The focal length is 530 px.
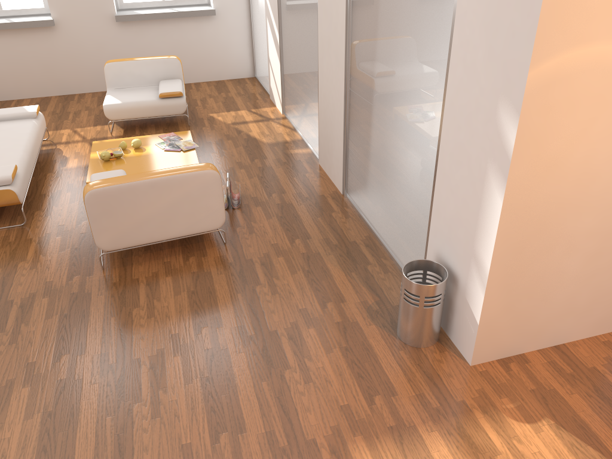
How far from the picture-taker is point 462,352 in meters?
2.99

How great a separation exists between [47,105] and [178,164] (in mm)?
3232

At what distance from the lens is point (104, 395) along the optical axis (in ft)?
9.17

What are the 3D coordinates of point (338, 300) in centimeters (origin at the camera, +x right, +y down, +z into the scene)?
(21, 46, 343)

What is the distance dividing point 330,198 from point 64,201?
7.70ft

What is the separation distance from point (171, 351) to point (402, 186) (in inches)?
69.6

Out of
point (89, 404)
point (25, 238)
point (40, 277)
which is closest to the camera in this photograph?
point (89, 404)

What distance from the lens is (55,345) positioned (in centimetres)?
313

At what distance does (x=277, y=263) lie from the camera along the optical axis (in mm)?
3809

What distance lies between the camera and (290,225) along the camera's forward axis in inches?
168

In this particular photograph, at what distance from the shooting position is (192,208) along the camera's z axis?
12.3ft

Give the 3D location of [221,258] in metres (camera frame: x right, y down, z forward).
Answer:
(-0.62, 0.21, 3.87)

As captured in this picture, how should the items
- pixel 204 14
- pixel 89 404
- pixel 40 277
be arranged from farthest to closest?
pixel 204 14 > pixel 40 277 > pixel 89 404

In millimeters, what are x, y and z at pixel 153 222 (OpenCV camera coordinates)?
(-1056, -52, 3681)

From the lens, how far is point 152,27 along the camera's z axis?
7.31 metres

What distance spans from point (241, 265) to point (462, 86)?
197 centimetres

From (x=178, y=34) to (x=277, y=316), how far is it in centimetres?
553

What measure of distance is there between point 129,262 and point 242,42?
4911 millimetres

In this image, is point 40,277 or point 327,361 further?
point 40,277

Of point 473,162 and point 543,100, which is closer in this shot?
point 543,100

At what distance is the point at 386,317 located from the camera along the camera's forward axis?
329 centimetres

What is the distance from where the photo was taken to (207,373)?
2.91 metres

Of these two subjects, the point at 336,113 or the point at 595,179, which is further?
the point at 336,113
